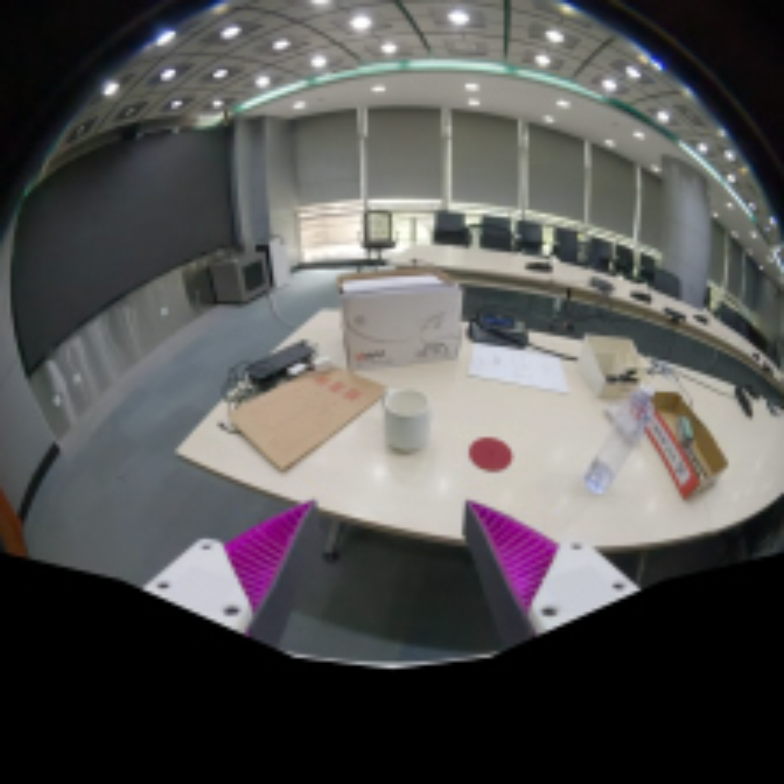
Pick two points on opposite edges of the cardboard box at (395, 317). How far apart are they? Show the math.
Physical size ≈ 30.9 cm
Edge pixels: (345, 323), (460, 310)
Size in the image = √((460 - 345)² + (323 - 310)²) = 116 px
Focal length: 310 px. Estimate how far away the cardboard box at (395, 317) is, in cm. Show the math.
Depth = focal length · physical size / size in the image = 310 · 30.9 / 116 = 82.6 cm
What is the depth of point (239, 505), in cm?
126.1
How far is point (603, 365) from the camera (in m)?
0.791
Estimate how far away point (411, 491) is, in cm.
52.5
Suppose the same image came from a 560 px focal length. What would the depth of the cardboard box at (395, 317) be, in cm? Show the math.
Depth = focal length · physical size / size in the image = 560 · 30.9 / 116 = 149.2 cm
